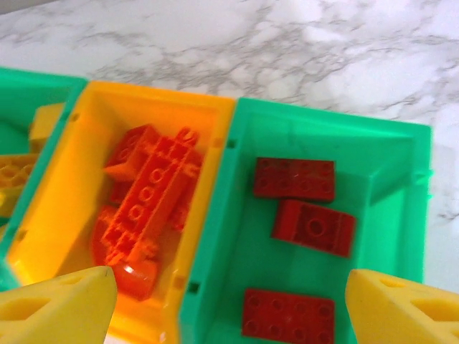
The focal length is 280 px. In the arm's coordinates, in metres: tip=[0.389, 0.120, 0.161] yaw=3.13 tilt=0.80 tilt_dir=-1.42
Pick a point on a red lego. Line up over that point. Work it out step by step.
Red lego: at (281, 317)
Where the gripper would land: (261, 280)
Offset right in the picture ≈ 0.014 m
Offset up in the picture ≈ -0.024 m
Picture right, in the arm's axes = (cos(yaw), sin(yaw)) = (cos(3.13), sin(3.13)) = (-1.000, 0.012)
Picture up, in the arm's axes = (-sin(yaw), cos(yaw)) = (-0.012, -1.000)
Move = offset right * picture right + offset up * picture up = 0.014 * (-1.000, 0.012) + (-0.024) * (-0.012, -1.000) = (-0.014, 0.024) m
Target = tip + move = (0.389, 0.120) + (-0.014, 0.024) = (0.375, 0.144) m
Length of the move = sqrt((-0.014)^2 + 0.024^2) = 0.028 m
Lined up to begin with (within 0.02 m)? 0.028 >= 0.02, so no
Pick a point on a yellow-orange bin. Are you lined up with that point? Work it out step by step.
Yellow-orange bin: at (50, 247)
Where the gripper would land: (261, 280)
Offset right in the picture ≈ -0.147 m
Offset up in the picture ≈ 0.022 m
Picture right, in the arm's axes = (cos(yaw), sin(yaw)) = (cos(3.13), sin(3.13)) = (-1.000, 0.012)
Picture up, in the arm's axes = (-sin(yaw), cos(yaw)) = (-0.012, -1.000)
Move = offset right * picture right + offset up * picture up = -0.147 * (-1.000, 0.012) + 0.022 * (-0.012, -1.000) = (0.147, -0.024) m
Target = tip + move = (0.389, 0.120) + (0.147, -0.024) = (0.536, 0.096) m
Length of the move = sqrt(0.147^2 + (-0.024)^2) = 0.149 m
Lined up (within 0.02 m)? 0.149 >= 0.02, so no
